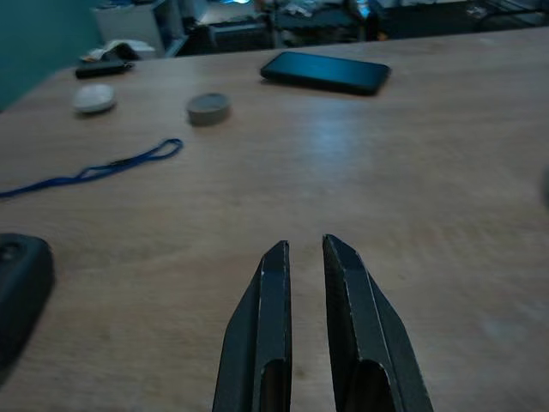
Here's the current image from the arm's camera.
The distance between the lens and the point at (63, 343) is 189 mm.
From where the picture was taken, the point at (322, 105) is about 401 mm away.
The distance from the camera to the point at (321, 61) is 477 mm.
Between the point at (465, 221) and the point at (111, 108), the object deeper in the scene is the point at (111, 108).
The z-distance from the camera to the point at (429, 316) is 182 mm.
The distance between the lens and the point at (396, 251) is 219 mm.
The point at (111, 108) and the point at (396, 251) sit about 396 mm from each other.
